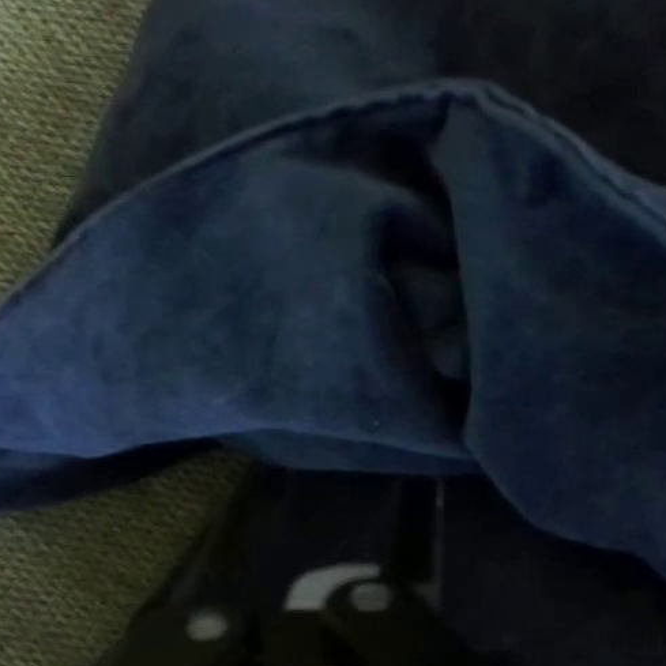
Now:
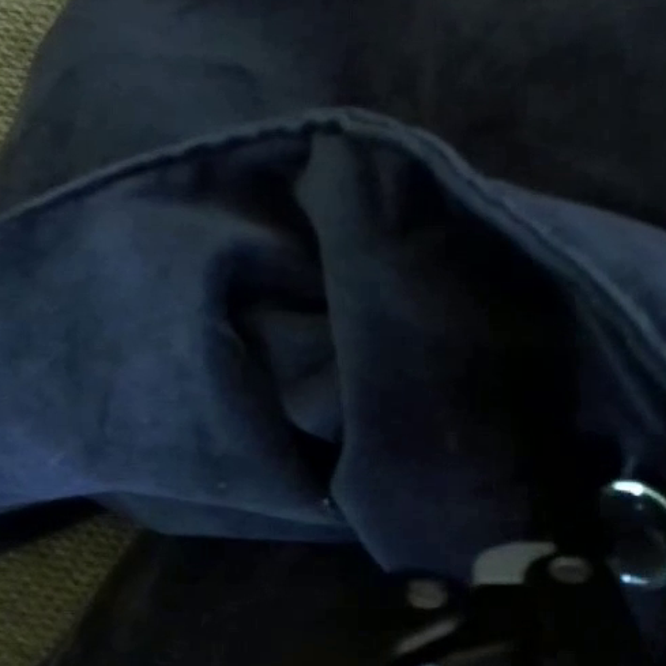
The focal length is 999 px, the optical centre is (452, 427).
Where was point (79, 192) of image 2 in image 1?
[233, 151]
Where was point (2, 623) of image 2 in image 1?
[106, 554]
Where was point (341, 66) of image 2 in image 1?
[440, 30]
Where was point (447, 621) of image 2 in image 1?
on the gripper
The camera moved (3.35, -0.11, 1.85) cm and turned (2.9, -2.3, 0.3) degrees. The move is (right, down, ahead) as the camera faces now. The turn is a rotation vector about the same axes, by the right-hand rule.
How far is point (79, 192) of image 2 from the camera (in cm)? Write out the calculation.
Match in image 1: (233, 151)
Lens distortion: small
With the camera's turn undone = (233, 151) rotated by (-2.9, 2.3, -0.3) degrees = (276, 208)
Shift in x = 276 − 79 = 197 px
Pixels from centre = 276 − 452 = -176 px
Depth = (focal length × move right − pixels from centre × move ahead) ÷ shift = (999 × 3.35 − (-176) × 1.85) ÷ 197 = (3346.65 − (-325.6)) ÷ 197 = 3672.25 ÷ 197 = 18.6 cm
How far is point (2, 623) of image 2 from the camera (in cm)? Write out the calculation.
Match in image 1: (106, 554)
Lens distortion: small
With the camera's turn undone = (106, 554) rotated by (-2.9, 2.3, -0.3) degrees = (149, 605)
Shift in x = 149 − 2 = 147 px
Pixels from centre = 149 − 452 = -303 px
Depth = (focal length × move right − pixels from centre × move ahead) ÷ shift = (999 × 3.35 − (-303) × 1.85) ÷ 147 = (3346.65 − (-560.55)) ÷ 147 = 3907.2 ÷ 147 = 26.6 cm
